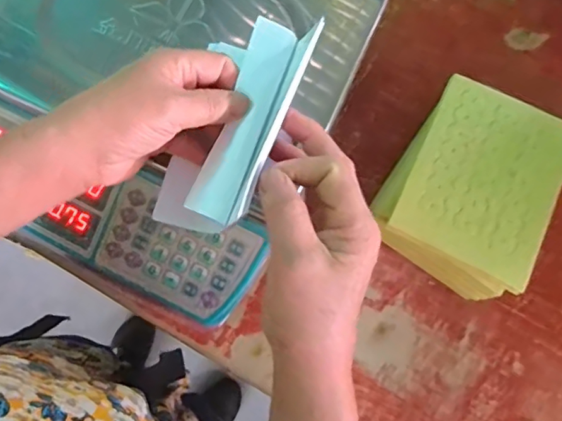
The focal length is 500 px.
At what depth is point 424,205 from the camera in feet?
1.45

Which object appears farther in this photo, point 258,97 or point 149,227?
point 149,227

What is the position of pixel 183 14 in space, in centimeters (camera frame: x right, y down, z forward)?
(-8.3, -16.4, 39.6)

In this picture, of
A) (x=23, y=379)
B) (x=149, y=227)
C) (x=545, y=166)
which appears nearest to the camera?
(x=23, y=379)

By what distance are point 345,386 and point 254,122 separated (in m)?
0.17

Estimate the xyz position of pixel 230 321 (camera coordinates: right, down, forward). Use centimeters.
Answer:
(-5.0, 9.9, 45.5)

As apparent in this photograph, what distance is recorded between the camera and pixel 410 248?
446 mm

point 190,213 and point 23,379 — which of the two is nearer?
point 23,379

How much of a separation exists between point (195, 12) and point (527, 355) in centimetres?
42.2

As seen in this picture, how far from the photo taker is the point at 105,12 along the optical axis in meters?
0.38

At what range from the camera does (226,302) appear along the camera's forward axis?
41.1cm

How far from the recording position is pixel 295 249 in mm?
280

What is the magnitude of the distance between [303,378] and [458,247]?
0.685ft

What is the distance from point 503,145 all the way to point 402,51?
0.15 meters

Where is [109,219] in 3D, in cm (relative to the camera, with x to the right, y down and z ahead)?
(-14.5, 0.7, 39.5)

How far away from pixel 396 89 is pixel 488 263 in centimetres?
19.4

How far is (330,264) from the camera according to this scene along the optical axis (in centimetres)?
28.3

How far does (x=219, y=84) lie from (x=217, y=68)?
0.41 inches

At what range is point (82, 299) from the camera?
3.770 feet

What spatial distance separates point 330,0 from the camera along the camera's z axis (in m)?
0.42

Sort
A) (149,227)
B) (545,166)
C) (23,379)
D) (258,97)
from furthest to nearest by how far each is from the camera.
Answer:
(545,166) → (149,227) → (258,97) → (23,379)

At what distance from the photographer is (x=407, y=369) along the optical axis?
479 mm

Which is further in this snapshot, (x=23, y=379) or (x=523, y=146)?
(x=523, y=146)
